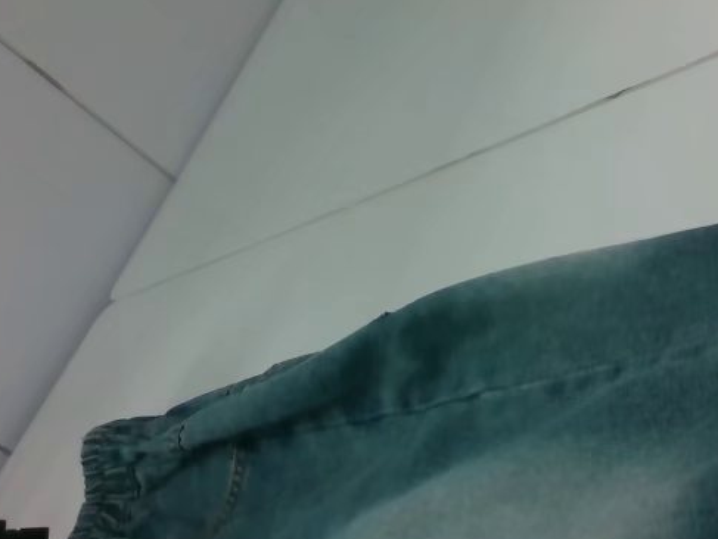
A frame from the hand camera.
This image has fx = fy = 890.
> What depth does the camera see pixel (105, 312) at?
100.9 cm.
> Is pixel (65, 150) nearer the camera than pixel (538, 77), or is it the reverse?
Pixel (538, 77).
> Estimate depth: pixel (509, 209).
52.1 cm.
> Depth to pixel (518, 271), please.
41.2 cm.
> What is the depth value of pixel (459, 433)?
40.4 cm.
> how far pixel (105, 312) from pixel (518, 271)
69.8 cm.
